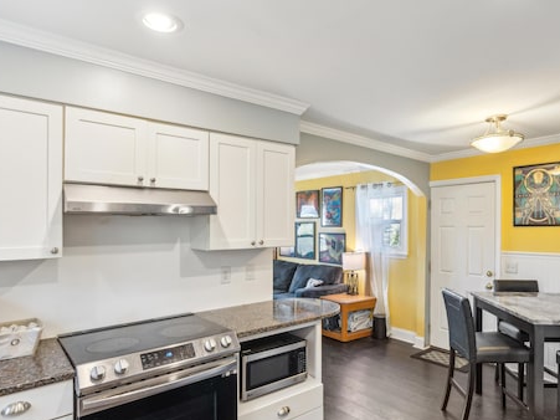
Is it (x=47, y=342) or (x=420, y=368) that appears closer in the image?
(x=47, y=342)

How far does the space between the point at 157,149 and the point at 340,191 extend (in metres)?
3.93

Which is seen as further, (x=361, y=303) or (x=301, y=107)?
(x=361, y=303)

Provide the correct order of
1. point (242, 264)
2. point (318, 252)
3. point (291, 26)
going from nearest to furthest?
point (291, 26), point (242, 264), point (318, 252)

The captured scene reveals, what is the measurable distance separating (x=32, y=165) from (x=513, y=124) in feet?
12.0

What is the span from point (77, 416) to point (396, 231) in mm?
4268

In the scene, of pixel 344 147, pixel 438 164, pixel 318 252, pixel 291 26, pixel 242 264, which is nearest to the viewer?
pixel 291 26

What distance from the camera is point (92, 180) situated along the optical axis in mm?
2147

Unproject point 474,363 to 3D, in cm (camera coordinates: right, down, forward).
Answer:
(144, 113, 251)

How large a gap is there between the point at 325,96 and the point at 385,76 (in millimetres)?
509

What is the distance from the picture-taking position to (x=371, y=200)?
17.6ft

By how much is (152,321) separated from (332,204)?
4.04 m

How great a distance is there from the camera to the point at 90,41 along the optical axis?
209 centimetres

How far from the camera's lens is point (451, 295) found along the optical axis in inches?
108

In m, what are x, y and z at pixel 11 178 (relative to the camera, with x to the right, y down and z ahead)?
(-1.29, -0.15, 1.95)

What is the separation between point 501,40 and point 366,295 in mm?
4116

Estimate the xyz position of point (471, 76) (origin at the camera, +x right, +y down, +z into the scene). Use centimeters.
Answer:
(123, -86, 226)

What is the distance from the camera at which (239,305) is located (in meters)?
2.86

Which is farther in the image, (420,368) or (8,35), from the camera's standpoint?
(420,368)

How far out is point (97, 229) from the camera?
2.37m

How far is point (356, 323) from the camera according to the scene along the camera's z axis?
16.1ft

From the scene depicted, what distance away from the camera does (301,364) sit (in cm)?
251

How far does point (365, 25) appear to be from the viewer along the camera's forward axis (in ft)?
5.84
